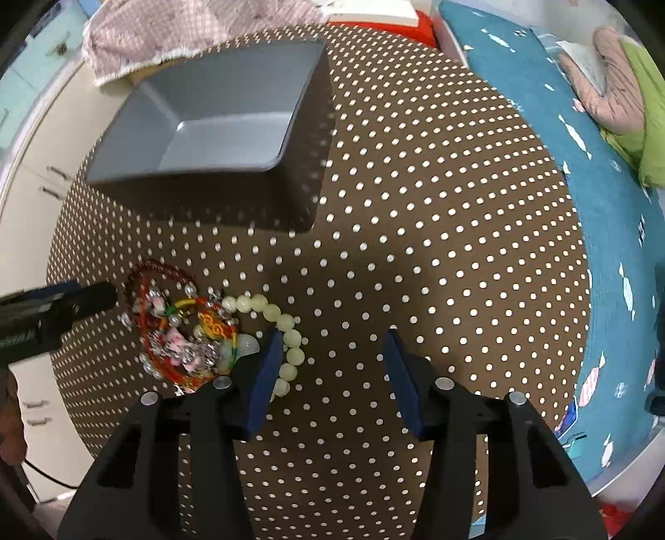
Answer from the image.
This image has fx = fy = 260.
How far off is the spot at pixel column 278, row 482 from whoever took this picture in inches? Digits only. 4.5
Judging by depth only, is the spot at pixel column 150, row 378 nearer to the viewer than the spot at pixel column 277, row 209? No.
What depth would a depth sensor at the camera report for the spot at pixel column 379, row 469 in inches? Digits only. 4.4
closest to cam between the spot at pixel column 257, row 203 and the spot at pixel column 339, row 345? spot at pixel column 257, row 203
How far from the camera would you say the spot at pixel column 526, row 364 is in inches? Digits only. 4.4
